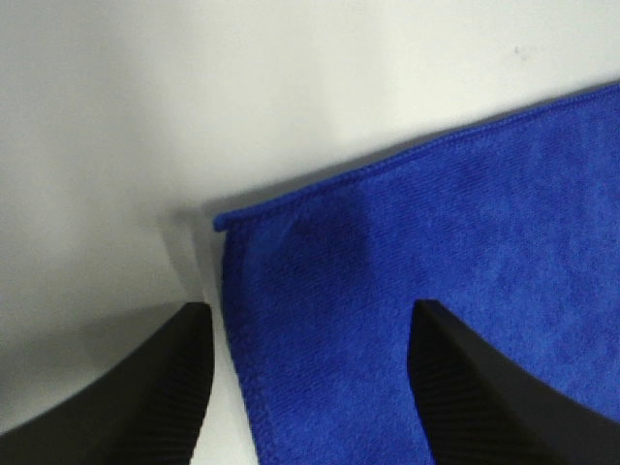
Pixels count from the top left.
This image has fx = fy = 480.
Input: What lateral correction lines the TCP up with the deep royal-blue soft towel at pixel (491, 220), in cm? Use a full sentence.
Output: I need to move sideways to line up with the deep royal-blue soft towel at pixel (491, 220), and the move is 6.8 cm to the right.
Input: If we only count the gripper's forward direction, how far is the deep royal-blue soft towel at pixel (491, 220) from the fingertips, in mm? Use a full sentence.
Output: Along where the gripper points, the separation between its tips and the deep royal-blue soft towel at pixel (491, 220) is 62 mm.
